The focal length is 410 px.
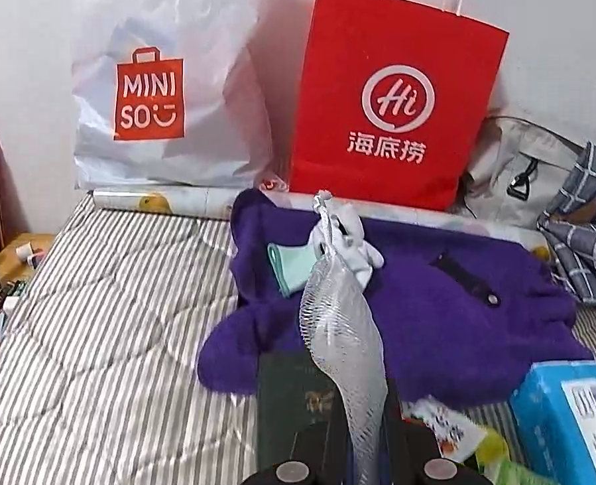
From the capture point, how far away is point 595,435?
0.229 m

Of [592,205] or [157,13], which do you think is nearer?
[157,13]

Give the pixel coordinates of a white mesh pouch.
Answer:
[345, 338]

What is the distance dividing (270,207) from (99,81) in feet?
0.846

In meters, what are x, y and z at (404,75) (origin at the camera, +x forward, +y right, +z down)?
(0.431, 0.116, -0.194)

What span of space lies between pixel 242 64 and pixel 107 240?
0.244 meters

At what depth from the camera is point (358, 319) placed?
111mm

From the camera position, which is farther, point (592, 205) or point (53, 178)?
point (53, 178)

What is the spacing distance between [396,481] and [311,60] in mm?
443

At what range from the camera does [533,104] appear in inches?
21.77

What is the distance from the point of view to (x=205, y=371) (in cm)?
30.5

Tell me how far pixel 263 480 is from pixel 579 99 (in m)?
0.724

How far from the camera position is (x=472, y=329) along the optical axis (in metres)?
0.365

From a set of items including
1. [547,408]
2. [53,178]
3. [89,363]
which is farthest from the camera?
[53,178]

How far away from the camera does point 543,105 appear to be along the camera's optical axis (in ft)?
1.805

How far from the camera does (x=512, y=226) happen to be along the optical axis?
0.489m

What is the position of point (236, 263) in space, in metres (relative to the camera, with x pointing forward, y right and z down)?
(0.378, -0.058, 0.018)

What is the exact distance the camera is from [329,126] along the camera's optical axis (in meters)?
0.480
